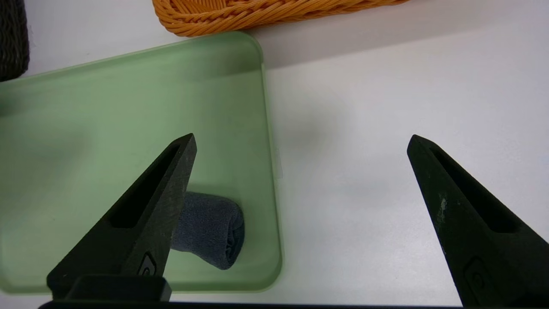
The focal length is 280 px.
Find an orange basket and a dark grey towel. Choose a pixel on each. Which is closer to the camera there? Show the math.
Orange basket: pixel (191, 17), depth ~ 22.2 cm
Dark grey towel: pixel (208, 233), depth ~ 24.8 cm
Compare the depths: 22.2 < 24.8
Answer: orange basket
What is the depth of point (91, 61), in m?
0.343
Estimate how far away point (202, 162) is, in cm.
30.5
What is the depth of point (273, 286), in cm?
28.3
